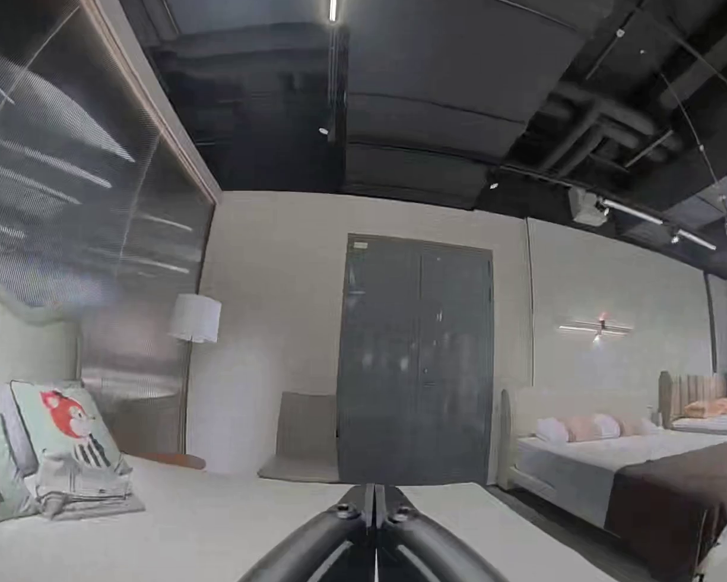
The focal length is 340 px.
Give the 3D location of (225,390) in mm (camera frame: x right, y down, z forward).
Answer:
(-1220, 831, 2705)

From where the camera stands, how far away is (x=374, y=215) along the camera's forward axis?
128.34 inches

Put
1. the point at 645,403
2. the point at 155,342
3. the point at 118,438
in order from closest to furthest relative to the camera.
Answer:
the point at 118,438
the point at 155,342
the point at 645,403

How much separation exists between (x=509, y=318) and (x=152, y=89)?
3498 mm

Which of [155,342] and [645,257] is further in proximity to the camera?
[645,257]

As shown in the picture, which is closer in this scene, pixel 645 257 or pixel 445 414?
pixel 445 414

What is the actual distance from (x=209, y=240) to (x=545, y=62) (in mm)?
3101

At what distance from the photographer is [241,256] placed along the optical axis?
3073 mm

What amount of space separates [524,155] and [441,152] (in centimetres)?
161.5

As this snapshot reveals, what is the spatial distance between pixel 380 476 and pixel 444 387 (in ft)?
3.212

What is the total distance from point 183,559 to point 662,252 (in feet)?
18.266

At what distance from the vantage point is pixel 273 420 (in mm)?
2669

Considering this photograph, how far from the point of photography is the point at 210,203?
309.4 cm

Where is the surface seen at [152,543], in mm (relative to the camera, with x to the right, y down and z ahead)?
(-508, 553, 530)

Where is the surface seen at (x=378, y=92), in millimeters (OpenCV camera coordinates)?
(80, -1337, 2047)

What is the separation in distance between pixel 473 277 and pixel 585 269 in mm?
1417

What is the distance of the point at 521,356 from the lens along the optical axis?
2.965m

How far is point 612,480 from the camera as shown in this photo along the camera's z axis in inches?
49.97

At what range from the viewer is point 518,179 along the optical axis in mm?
3533

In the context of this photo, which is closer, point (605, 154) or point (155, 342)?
point (155, 342)

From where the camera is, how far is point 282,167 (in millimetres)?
3376

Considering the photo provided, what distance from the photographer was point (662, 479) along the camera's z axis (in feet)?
3.149

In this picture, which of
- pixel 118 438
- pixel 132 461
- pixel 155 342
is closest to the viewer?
pixel 132 461
